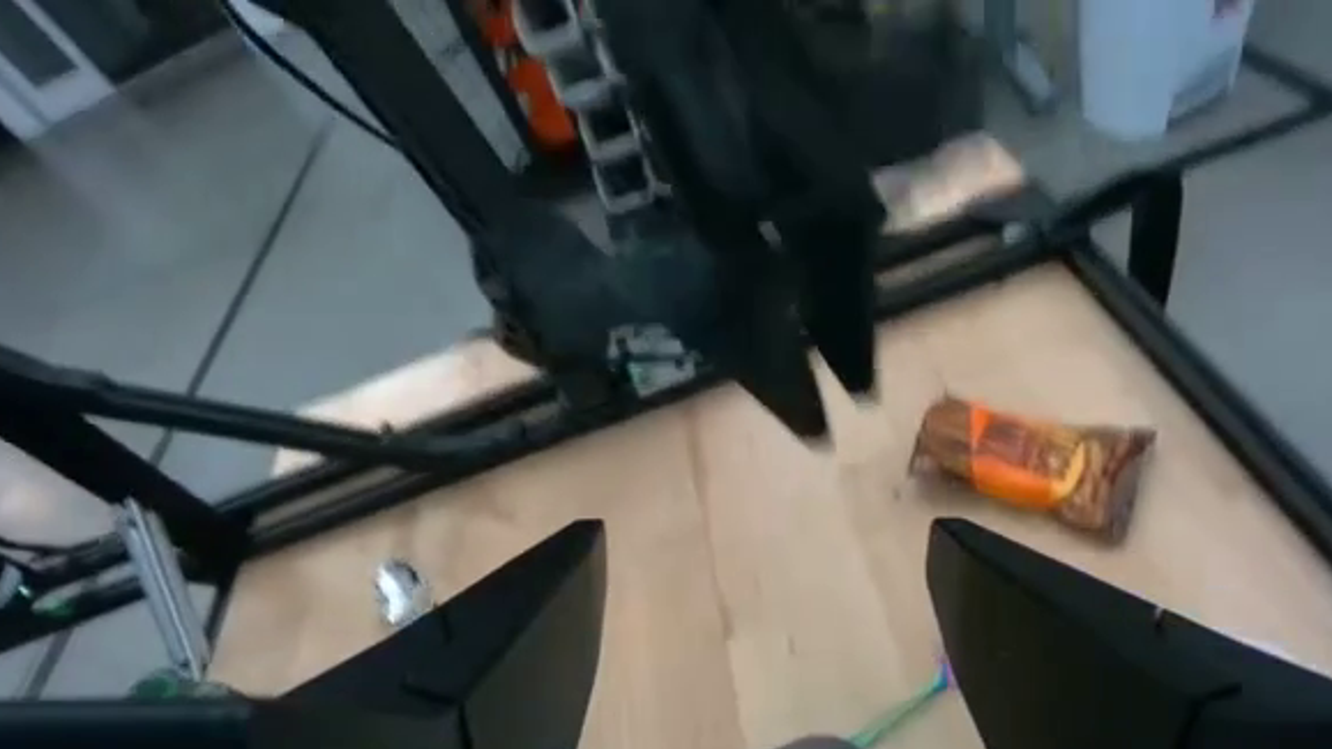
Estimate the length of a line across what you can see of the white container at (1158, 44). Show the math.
Actual size ~ 37.8 cm
Edge pixels: (1081, 70), (1236, 70)
Apparent size = 1236 - 1081 = 155 px
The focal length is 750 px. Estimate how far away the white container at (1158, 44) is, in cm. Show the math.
Distance = focal length * actual size / apparent size = 750 * 37.8 / 155 = 182.9 cm
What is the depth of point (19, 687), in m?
1.962
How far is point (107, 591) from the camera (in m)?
0.677
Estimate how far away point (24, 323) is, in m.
3.577
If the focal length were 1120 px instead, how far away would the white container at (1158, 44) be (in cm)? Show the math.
Distance = focal length * actual size / apparent size = 1120 * 37.8 / 155 = 273.1 cm
